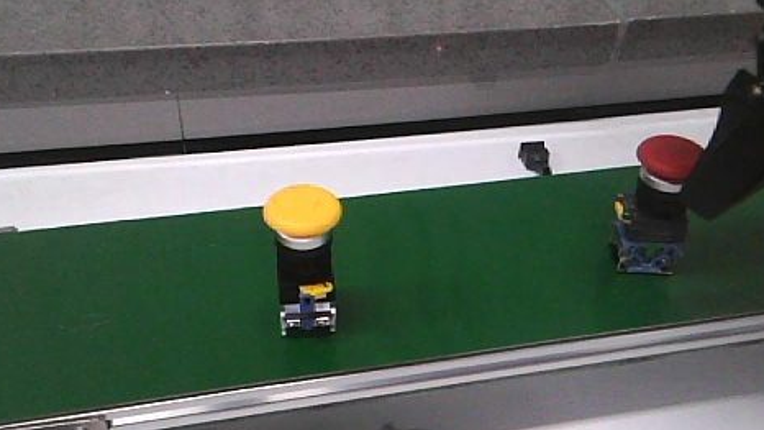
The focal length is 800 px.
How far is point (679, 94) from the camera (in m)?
0.750
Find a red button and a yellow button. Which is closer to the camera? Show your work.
Red button: pixel (668, 158), depth ~ 42.6 cm
Yellow button: pixel (300, 210), depth ~ 37.6 cm
Comparison: 37.6 < 42.6
Closer to the camera: yellow button
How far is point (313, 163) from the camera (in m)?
0.669
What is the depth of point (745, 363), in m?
0.517
